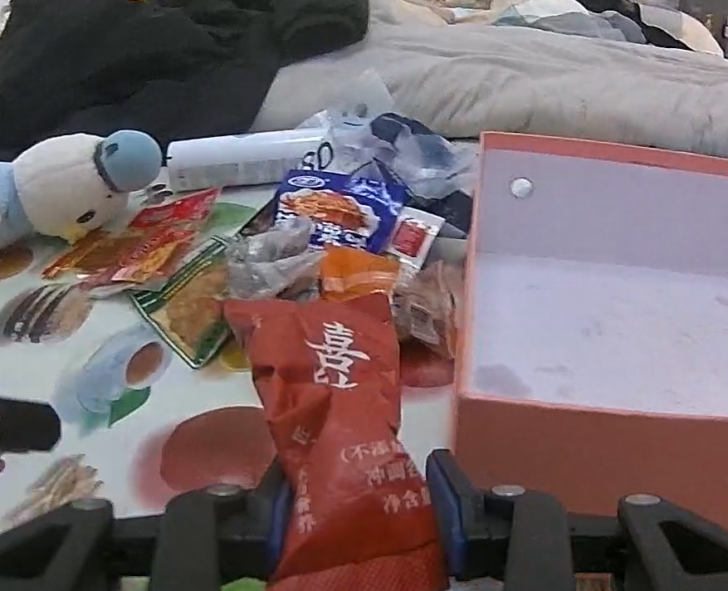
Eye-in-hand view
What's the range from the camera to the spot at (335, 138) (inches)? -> 23.5 in
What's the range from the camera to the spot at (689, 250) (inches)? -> 20.1 in
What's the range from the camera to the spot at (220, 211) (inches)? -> 25.2 in
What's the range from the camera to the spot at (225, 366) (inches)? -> 17.2 in
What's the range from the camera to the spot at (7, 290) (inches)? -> 20.7 in
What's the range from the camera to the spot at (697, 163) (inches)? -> 18.5 in
